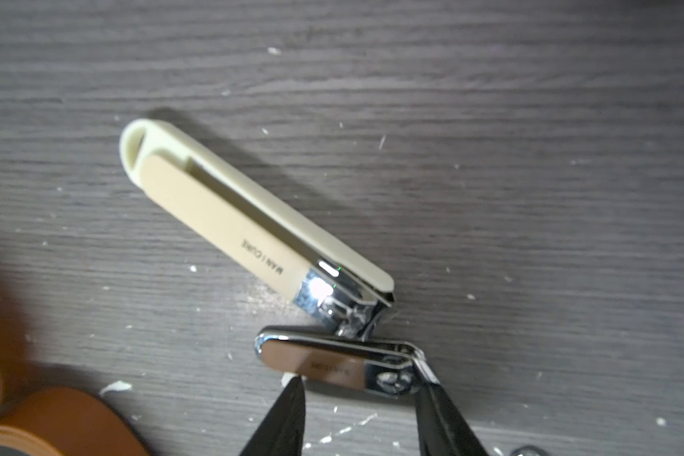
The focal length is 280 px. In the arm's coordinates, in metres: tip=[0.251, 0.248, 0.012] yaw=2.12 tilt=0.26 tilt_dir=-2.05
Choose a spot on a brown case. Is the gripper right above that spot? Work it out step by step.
Brown case: at (66, 426)
Where the gripper would land: (373, 387)
Offset right in the image ≈ -0.113 m
Offset up in the image ≈ -0.019 m
Image right, in the arm's axes = (cos(yaw), sin(yaw)) = (cos(2.12), sin(2.12)) = (-0.522, 0.853)
Image up, in the arm's axes = (-sin(yaw), cos(yaw)) = (-0.853, -0.522)
Move = offset right * image right + offset up * image up = -0.113 * (-0.522, 0.853) + (-0.019) * (-0.853, -0.522) = (0.075, -0.086) m
Target = tip + move = (0.251, 0.248) + (0.075, -0.086) = (0.326, 0.162) m
Distance to move = sqrt(0.075^2 + (-0.086)^2) = 0.114 m
Lined up (within 0.02 m)? 0.114 >= 0.02, so no
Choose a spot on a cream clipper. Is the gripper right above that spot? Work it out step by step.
Cream clipper: at (242, 220)
Where the gripper would land: (373, 387)
Offset right in the image ≈ -0.035 m
Offset up in the image ≈ 0.056 m
Image right, in the arm's axes = (cos(yaw), sin(yaw)) = (cos(2.12), sin(2.12)) = (-0.522, 0.853)
Image up, in the arm's axes = (-sin(yaw), cos(yaw)) = (-0.853, -0.522)
Move = offset right * image right + offset up * image up = -0.035 * (-0.522, 0.853) + 0.056 * (-0.853, -0.522) = (-0.029, -0.059) m
Target = tip + move = (0.251, 0.248) + (-0.029, -0.059) = (0.222, 0.189) m
Distance to move = sqrt((-0.029)^2 + (-0.059)^2) = 0.066 m
Lined up (within 0.02 m)? 0.066 >= 0.02, so no
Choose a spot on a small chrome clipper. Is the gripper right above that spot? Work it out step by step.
Small chrome clipper: at (328, 365)
Where the gripper would land: (373, 387)
Offset right in the image ≈ -0.015 m
Offset up in the image ≈ 0.010 m
Image right, in the arm's axes = (cos(yaw), sin(yaw)) = (cos(2.12), sin(2.12)) = (-0.522, 0.853)
Image up, in the arm's axes = (-sin(yaw), cos(yaw)) = (-0.853, -0.522)
Move = offset right * image right + offset up * image up = -0.015 * (-0.522, 0.853) + 0.010 * (-0.853, -0.522) = (-0.001, -0.018) m
Target = tip + move = (0.251, 0.248) + (-0.001, -0.018) = (0.250, 0.230) m
Distance to move = sqrt((-0.001)^2 + (-0.018)^2) = 0.018 m
Lined up (within 0.02 m)? 0.018 < 0.02, so yes
